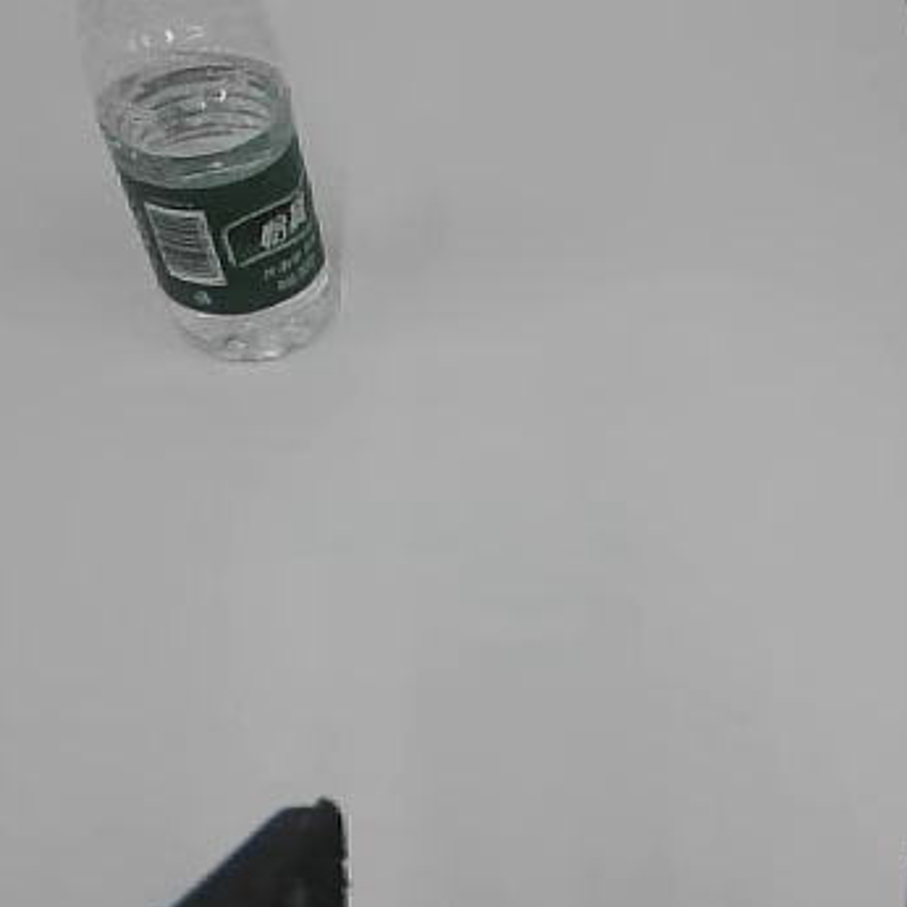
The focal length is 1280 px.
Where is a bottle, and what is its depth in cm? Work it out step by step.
Pixel: (213, 190)
Opposite edges: (123, 192), (301, 147)
Apparent size = sqrt((301 - 123)^2 + (192 - 147)^2) = 184 px
Real size ≈ 5.8 cm
Distance from the camera = focal length * real size / apparent size = 1280 * 5.8 / 184 = 40.3 cm
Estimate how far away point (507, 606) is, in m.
0.41
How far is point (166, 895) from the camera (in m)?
0.34
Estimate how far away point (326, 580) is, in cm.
40.9
